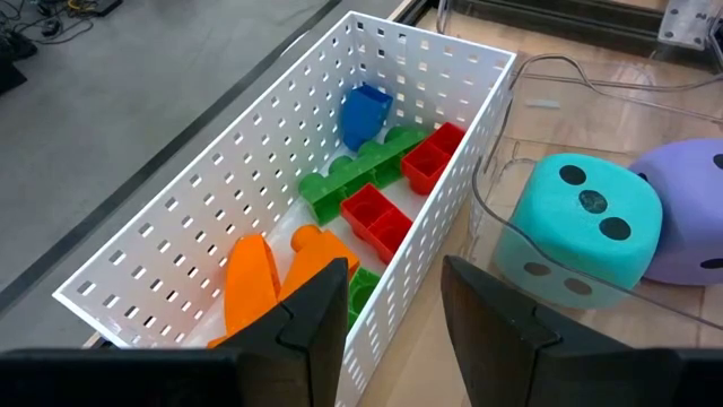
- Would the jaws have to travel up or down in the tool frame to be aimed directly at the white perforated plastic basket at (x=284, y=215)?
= down
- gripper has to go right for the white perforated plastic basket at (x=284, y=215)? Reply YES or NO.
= NO
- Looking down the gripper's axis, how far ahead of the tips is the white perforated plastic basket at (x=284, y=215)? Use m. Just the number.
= 0.212
